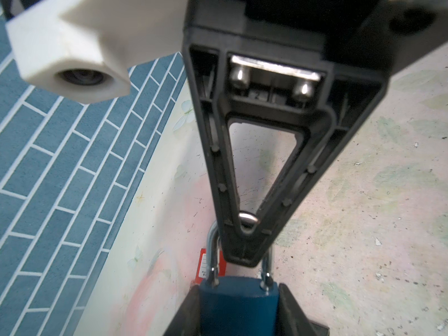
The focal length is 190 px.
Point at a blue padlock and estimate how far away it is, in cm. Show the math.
Pixel: (238, 300)
Edge pixels: (205, 278), (272, 278)
Size in the image = 272 - 205 = 67 px
Actual size ~ 3.2 cm
Distance = focal length * actual size / size in the image = 190 * 3.2 / 67 = 9.1 cm
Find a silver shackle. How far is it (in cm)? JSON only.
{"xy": [212, 246], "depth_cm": 9.1}
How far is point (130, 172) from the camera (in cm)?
52.5
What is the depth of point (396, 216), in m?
0.197
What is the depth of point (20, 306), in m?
0.364
